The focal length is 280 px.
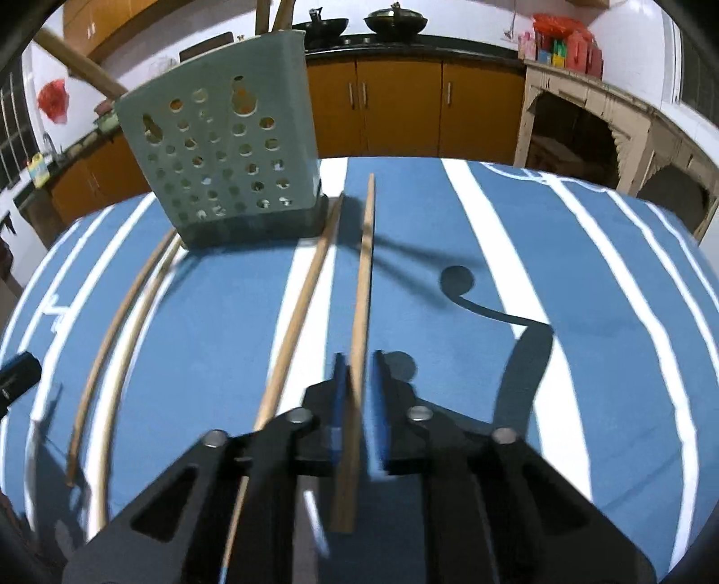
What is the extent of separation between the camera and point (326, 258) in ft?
0.604

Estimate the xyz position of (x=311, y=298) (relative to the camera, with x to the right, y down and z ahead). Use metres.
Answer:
(-0.028, 0.004, 0.161)

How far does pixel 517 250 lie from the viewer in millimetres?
181

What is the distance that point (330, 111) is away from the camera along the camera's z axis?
1083mm

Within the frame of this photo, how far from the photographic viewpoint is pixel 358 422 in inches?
4.42

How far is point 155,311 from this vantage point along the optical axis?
16.3 cm

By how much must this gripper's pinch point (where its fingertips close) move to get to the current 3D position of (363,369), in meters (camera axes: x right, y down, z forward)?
(0.001, 0.001, 0.000)

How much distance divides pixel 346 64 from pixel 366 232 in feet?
3.854

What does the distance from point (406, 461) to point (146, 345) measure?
6.95 inches

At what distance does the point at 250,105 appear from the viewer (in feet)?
0.397

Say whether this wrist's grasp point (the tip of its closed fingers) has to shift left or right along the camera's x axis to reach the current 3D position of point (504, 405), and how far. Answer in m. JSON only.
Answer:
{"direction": "right", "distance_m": 0.069}

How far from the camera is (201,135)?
0.131m

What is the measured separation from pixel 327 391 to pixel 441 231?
0.149m

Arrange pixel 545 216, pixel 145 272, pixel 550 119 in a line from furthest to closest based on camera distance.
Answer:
pixel 550 119
pixel 545 216
pixel 145 272

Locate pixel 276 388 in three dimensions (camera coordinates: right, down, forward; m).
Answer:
(-0.040, 0.047, 0.124)

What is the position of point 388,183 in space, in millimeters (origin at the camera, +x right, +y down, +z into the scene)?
(27, -101, 245)

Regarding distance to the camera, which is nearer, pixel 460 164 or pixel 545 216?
pixel 545 216

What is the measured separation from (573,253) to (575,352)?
9.9 centimetres

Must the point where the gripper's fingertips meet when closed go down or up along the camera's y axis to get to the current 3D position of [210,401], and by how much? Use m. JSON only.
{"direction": "down", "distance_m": 0.021}

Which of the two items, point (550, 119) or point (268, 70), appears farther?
point (550, 119)

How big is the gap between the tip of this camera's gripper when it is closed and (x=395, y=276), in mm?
65

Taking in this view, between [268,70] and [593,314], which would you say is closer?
[268,70]

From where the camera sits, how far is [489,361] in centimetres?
12.9

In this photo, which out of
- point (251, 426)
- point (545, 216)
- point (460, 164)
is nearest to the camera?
point (251, 426)

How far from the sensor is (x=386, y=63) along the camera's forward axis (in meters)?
0.889

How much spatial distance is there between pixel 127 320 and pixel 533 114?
1487 mm

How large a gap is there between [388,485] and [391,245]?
14.7cm
